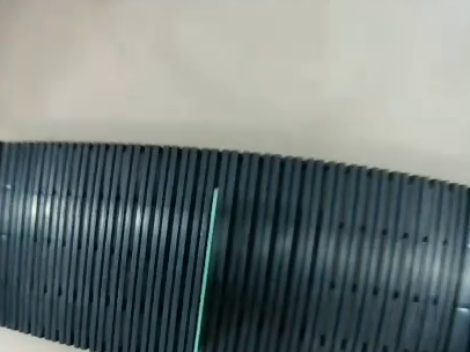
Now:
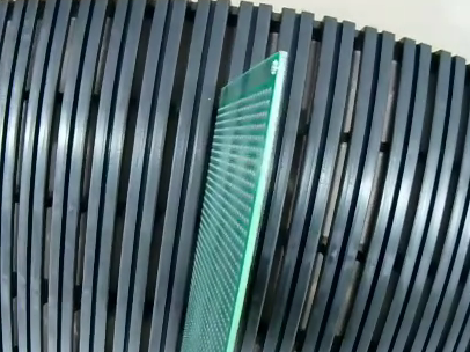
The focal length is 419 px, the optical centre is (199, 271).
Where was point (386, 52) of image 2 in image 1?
[297, 167]
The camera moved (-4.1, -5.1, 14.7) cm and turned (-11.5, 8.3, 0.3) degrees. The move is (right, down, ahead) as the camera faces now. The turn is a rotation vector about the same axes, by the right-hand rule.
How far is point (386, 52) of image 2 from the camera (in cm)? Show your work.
Same point in image 1: (297, 167)
Lens distortion: too large to triangulate
Estimated depth ≈ 13.2 cm
